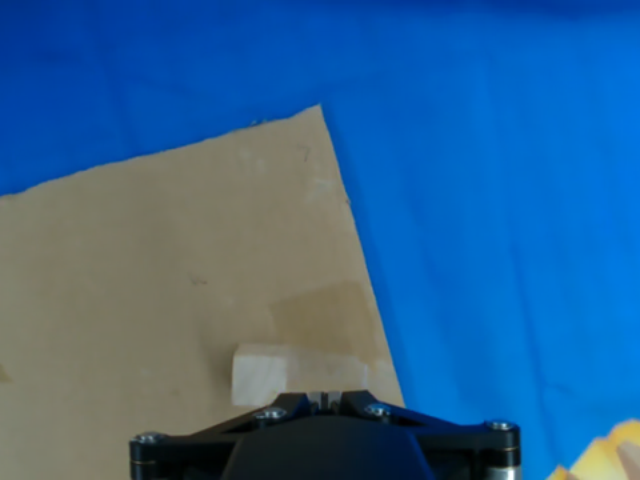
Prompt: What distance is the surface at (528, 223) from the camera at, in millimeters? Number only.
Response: 379

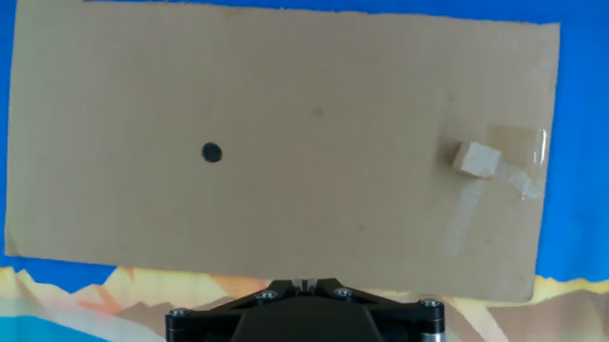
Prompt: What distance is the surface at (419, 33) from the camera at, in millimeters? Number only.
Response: 440

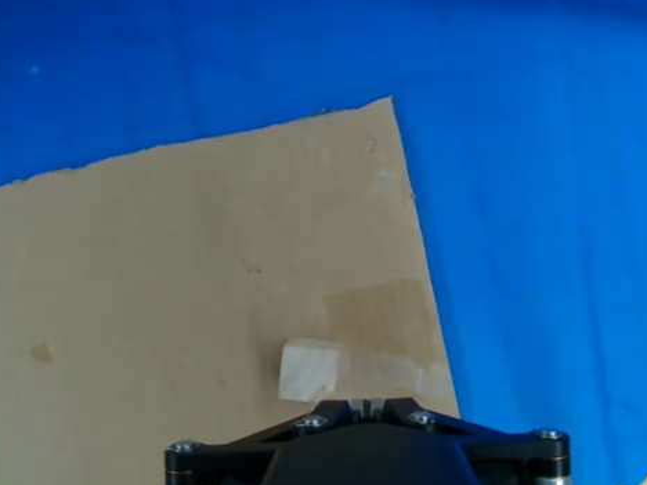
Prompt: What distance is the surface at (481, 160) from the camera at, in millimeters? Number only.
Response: 373

